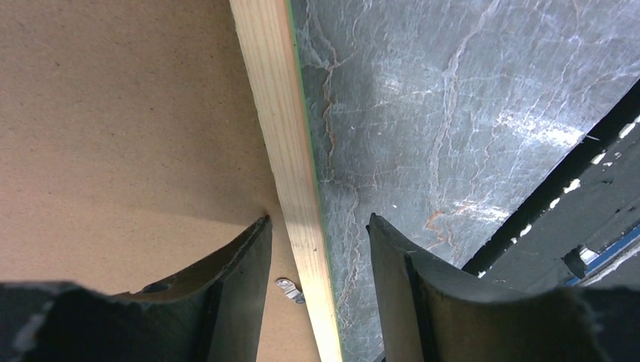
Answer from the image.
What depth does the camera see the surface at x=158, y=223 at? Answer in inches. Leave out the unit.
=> 5.9
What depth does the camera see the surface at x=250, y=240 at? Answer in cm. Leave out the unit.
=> 11.0
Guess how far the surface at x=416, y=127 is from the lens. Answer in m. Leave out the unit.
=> 0.135
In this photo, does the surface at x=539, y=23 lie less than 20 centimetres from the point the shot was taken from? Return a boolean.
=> True
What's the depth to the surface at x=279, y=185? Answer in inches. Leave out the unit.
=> 5.2
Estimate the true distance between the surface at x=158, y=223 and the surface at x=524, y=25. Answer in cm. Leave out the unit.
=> 16.7
